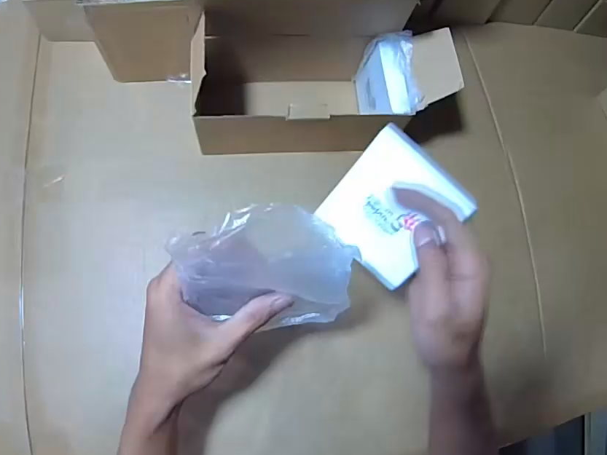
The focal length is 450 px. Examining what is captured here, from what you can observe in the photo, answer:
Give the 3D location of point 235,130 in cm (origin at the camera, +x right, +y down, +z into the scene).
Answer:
(-6.6, -9.5, 43.1)

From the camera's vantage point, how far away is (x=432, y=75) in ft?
1.34

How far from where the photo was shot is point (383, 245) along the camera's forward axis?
32.8 cm

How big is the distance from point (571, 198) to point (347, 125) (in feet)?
1.09

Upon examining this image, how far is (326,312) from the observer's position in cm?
33.5

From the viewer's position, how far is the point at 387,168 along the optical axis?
0.31m

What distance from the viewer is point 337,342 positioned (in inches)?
17.73

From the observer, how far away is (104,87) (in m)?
0.51

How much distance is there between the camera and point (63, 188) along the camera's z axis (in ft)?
1.55

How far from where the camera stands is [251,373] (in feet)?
1.42

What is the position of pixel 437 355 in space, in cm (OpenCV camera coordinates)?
(9.6, 8.9, 29.6)

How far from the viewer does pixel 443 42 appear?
1.355 ft

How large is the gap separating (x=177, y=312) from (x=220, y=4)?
263 millimetres

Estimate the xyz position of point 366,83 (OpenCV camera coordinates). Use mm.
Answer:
(74, -156, 476)

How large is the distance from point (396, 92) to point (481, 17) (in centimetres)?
28.4
